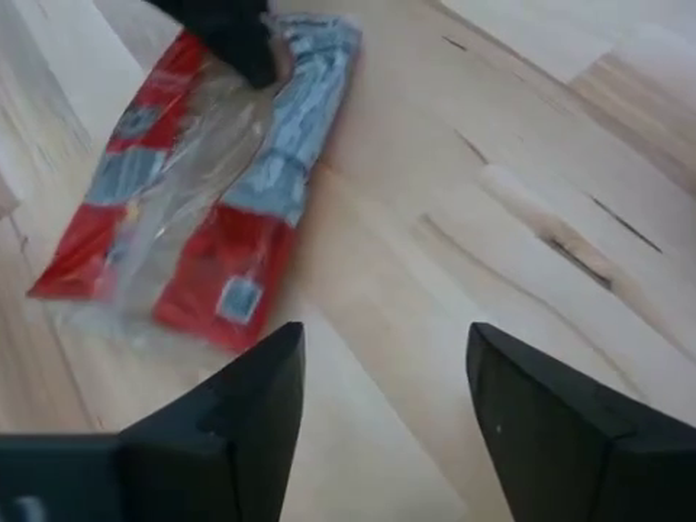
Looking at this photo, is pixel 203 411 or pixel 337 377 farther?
pixel 337 377

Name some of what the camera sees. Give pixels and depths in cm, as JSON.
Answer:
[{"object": "pinched bag", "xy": [200, 190], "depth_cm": 18.3}]

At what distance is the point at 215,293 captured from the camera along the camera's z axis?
0.542 feet

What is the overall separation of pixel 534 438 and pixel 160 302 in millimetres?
137

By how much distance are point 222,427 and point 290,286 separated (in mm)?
121

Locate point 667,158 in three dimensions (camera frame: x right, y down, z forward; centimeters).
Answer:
(11.1, -3.6, 16.1)

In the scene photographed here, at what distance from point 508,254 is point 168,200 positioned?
0.429 feet

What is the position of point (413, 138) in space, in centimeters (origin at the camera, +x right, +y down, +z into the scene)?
(2.7, -5.1, 19.3)

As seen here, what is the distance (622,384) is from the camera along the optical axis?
0.138 meters

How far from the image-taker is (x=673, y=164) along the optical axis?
0.159 meters

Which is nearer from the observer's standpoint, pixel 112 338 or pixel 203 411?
pixel 203 411

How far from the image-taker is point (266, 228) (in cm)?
17.0

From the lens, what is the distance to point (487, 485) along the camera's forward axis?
0.137 m

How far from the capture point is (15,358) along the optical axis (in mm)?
201

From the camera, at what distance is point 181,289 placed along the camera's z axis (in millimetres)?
168

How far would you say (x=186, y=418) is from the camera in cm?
6.2

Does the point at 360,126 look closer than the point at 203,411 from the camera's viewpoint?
No

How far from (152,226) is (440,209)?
0.365ft
